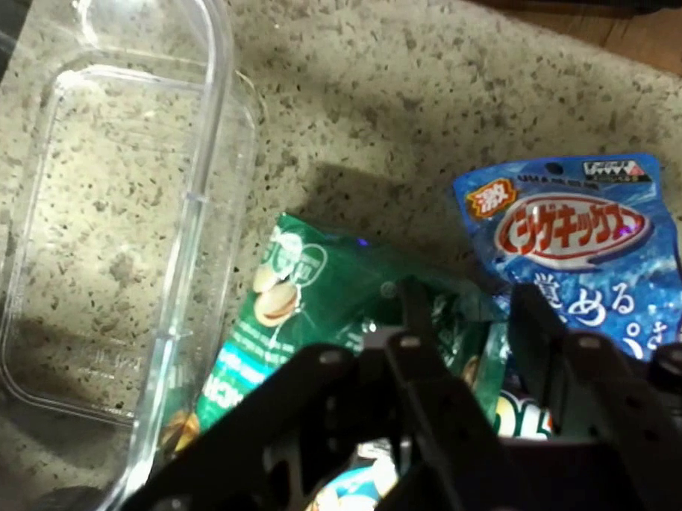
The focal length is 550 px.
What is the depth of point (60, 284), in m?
0.24
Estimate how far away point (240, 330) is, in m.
0.19
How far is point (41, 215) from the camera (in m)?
0.24
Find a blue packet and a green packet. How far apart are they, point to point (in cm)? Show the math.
Blue packet: pixel (569, 222), depth ≈ 20.5 cm
Green packet: pixel (324, 293), depth ≈ 17.6 cm
Offset across the image ≈ 9.3 cm
Depth offset = 20.5 - 17.6 = 2.9 cm
Straight-line distance = sqrt(offset across the image^2 + depth offset^2) = sqrt(9.3^2 + 2.9^2) = 9.7 cm
